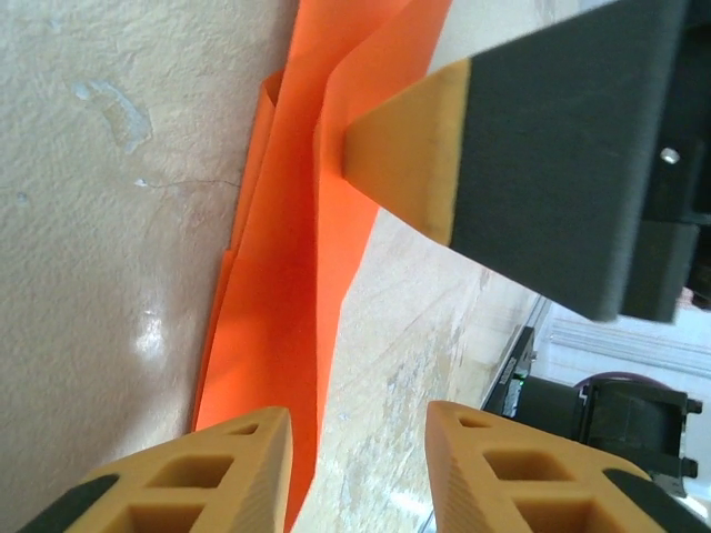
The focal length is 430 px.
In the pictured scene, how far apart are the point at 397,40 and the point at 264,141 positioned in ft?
0.201

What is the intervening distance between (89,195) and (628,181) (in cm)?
9.5

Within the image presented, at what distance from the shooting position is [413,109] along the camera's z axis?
88 millimetres

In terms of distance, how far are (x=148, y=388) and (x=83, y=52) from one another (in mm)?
67

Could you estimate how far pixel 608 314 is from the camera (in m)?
0.080

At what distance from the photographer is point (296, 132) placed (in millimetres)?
115

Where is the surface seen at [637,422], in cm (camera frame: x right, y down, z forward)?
(23.1, 12.8, 34.5)

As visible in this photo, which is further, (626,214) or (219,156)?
(219,156)

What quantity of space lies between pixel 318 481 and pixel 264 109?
132mm

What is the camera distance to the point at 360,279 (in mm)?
165

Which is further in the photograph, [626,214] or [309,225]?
[309,225]

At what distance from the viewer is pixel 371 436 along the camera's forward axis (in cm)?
19.5

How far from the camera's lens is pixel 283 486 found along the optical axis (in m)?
0.086

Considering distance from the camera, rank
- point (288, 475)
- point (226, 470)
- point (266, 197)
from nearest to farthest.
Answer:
1. point (226, 470)
2. point (288, 475)
3. point (266, 197)

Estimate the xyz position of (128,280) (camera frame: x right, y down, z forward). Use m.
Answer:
(-0.045, 0.003, 0.087)

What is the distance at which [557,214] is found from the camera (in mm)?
79

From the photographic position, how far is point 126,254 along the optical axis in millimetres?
85
